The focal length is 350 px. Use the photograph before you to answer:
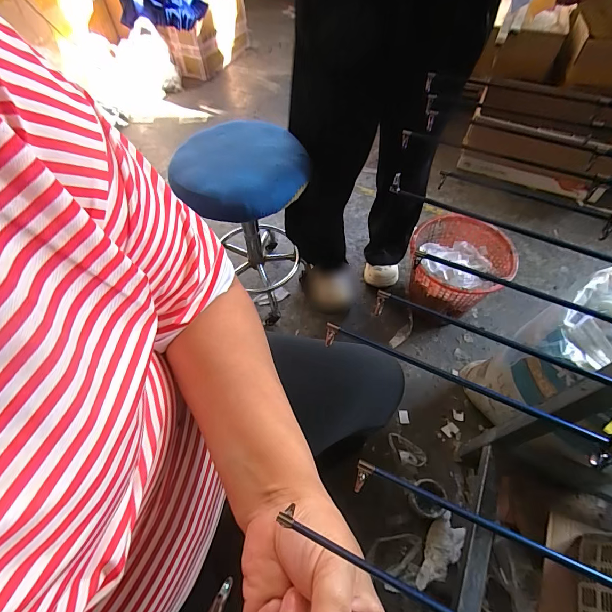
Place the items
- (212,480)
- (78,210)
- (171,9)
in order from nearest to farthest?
(78,210), (212,480), (171,9)

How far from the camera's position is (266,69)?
1.819 meters

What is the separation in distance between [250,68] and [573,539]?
2.286m

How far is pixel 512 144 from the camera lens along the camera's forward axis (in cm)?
130.7

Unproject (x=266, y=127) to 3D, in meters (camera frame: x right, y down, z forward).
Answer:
(-0.095, -0.432, 0.840)

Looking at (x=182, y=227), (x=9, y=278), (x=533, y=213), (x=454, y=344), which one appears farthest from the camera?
(x=533, y=213)

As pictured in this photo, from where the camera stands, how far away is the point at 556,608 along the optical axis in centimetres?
66.1

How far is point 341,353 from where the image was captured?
53.6 cm

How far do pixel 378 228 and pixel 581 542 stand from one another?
90.3 centimetres

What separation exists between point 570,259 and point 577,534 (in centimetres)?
91.5

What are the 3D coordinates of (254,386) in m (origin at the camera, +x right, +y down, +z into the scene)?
(-0.039, 0.061, 0.263)

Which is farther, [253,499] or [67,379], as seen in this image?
[253,499]

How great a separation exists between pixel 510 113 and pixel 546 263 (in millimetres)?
607

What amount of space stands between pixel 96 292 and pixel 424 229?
100.3 cm

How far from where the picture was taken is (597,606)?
2.036 ft

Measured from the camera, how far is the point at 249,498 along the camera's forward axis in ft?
0.751

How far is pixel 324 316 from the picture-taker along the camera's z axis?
3.775 ft

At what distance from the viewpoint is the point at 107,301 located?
0.185 m

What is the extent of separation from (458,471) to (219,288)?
2.858ft

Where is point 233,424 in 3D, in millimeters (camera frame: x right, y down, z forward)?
(-52, 86, 251)

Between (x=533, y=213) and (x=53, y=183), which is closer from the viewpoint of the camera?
(x=53, y=183)

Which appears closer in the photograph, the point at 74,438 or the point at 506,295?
the point at 74,438

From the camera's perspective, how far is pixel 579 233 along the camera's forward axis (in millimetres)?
1293
